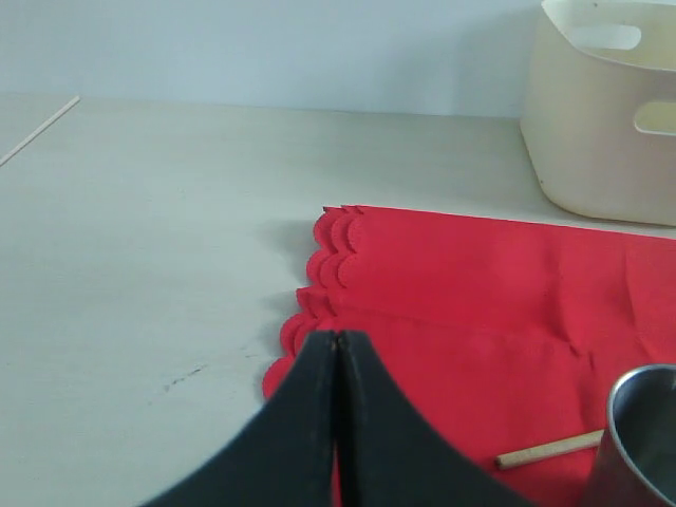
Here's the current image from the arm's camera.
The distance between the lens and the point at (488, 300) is 0.372 metres.
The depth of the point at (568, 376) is 0.321 metres.
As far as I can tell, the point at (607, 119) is 0.420 metres from the camera.
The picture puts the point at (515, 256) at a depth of 0.404 metres.
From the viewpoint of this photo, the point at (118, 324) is 0.369 metres away.
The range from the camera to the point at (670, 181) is 0.428 metres.
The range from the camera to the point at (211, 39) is 0.648 metres.
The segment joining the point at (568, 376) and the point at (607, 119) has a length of 0.217 metres.
